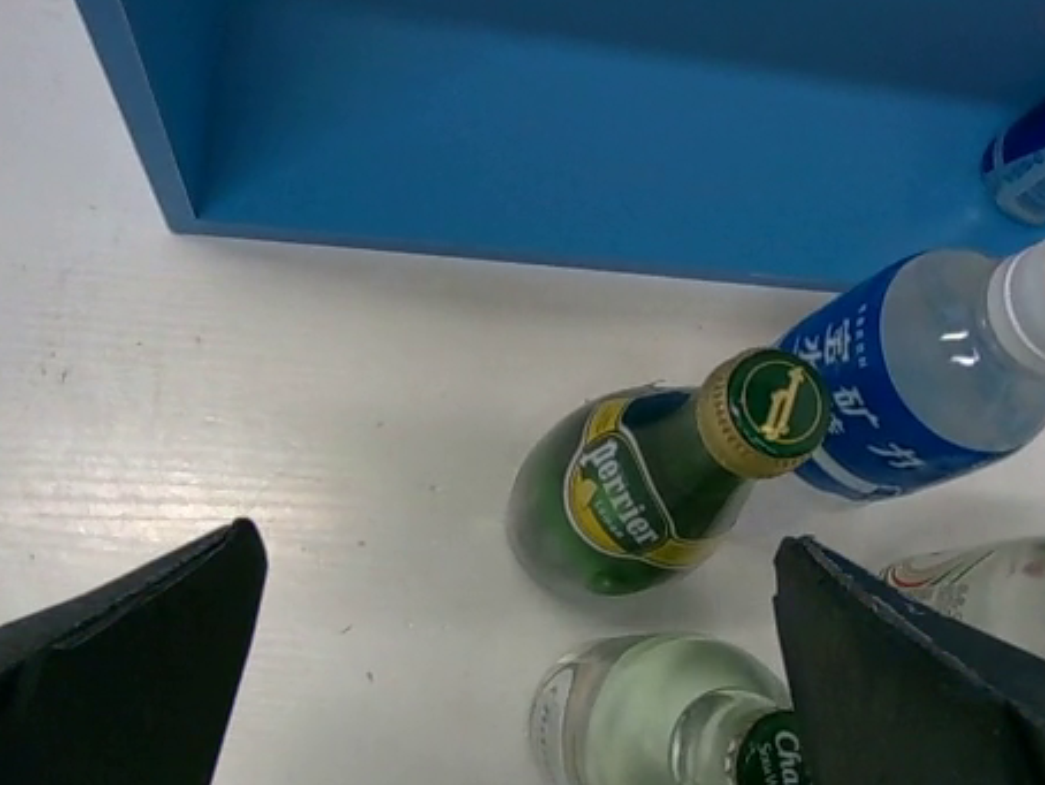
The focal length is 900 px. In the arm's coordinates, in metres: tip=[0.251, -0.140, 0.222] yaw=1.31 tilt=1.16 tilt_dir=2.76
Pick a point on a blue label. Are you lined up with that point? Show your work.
Blue label: at (880, 452)
Spot straight below the gripper: (398, 628)
Error right in the picture ≈ 0.119 m
Error up in the picture ≈ 0.043 m
Picture right, in the arm's axes = (cos(yaw), sin(yaw)) = (cos(1.31), sin(1.31)) = (0.258, 0.966)
Picture up, in the arm's axes = (-sin(yaw), cos(yaw)) = (-0.966, 0.258)
Move = error right · picture right + error up · picture up = 0.119 · (0.258, 0.966) + 0.043 · (-0.966, 0.258) = (-0.011, 0.126) m
Target = tip + move = (0.251, -0.140) + (-0.011, 0.126) = (0.240, -0.014) m
Length of the move = √((-0.011)² + 0.126²) = 0.126 m
Lined up (within 0.02 m)? 0.126 ≥ 0.02, so no
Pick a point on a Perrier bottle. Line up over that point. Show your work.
Perrier bottle: at (629, 496)
Spot straight below the gripper: (398, 628)
Error right in the picture ≈ 0.049 m
Error up in the picture ≈ 0.029 m
Picture right, in the arm's axes = (cos(yaw), sin(yaw)) = (cos(1.31), sin(1.31)) = (0.258, 0.966)
Picture up, in the arm's axes = (-sin(yaw), cos(yaw)) = (-0.966, 0.258)
Move = error right · picture right + error up · picture up = 0.049 · (0.258, 0.966) + 0.029 · (-0.966, 0.258) = (-0.015, 0.055) m
Target = tip + move = (0.251, -0.140) + (-0.015, 0.055) = (0.236, -0.085) m
Length of the move = √((-0.015)² + 0.055²) = 0.057 m
Already lined up (within 0.02 m)? 0.057 ≥ 0.02, so no
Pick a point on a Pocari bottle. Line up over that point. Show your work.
Pocari bottle: at (947, 357)
Spot straight below the gripper: (398, 628)
Error right in the picture ≈ 0.118 m
Error up in the picture ≈ 0.059 m
Picture right, in the arm's axes = (cos(yaw), sin(yaw)) = (cos(1.31), sin(1.31)) = (0.258, 0.966)
Picture up, in the arm's axes = (-sin(yaw), cos(yaw)) = (-0.966, 0.258)
Move = error right · picture right + error up · picture up = 0.118 · (0.258, 0.966) + 0.059 · (-0.966, 0.258) = (-0.027, 0.129) m
Target = tip + move = (0.251, -0.140) + (-0.027, 0.129) = (0.224, -0.011) m
Length of the move = √((-0.027)² + 0.129²) = 0.132 m
Already lined up (within 0.02 m)? 0.132 ≥ 0.02, so no
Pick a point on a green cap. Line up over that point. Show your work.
Green cap: at (767, 404)
Spot straight below the gripper: (398, 628)
Error right in the picture ≈ 0.059 m
Error up in the picture ≈ 0.038 m
Picture right, in the arm's axes = (cos(yaw), sin(yaw)) = (cos(1.31), sin(1.31)) = (0.258, 0.966)
Picture up, in the arm's axes = (-sin(yaw), cos(yaw)) = (-0.966, 0.258)
Move = error right · picture right + error up · picture up = 0.059 · (0.258, 0.966) + 0.038 · (-0.966, 0.258) = (-0.021, 0.067) m
Target = tip + move = (0.251, -0.140) + (-0.021, 0.067) = (0.230, -0.073) m
Length of the move = √((-0.021)² + 0.067²) = 0.070 m
Already lined up (within 0.02 m)? 0.070 ≥ 0.02, so no
